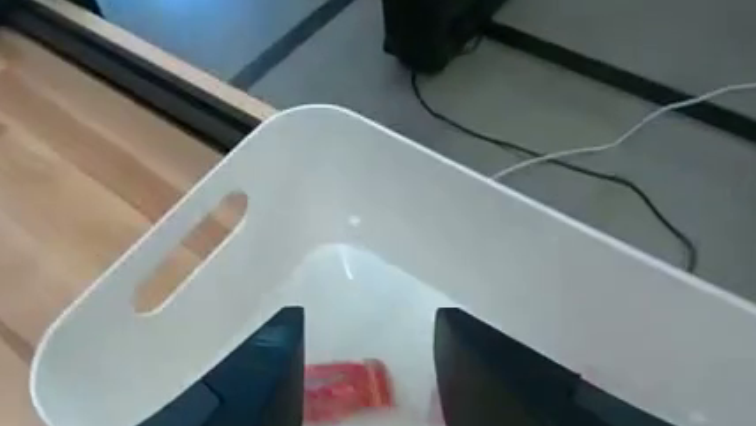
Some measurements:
Is the closest approach of the TCP's axis to the white bin located at [476, 296] within 30 mm? No
How far does the camera sit from the white bin located at [476, 296]? 231 mm
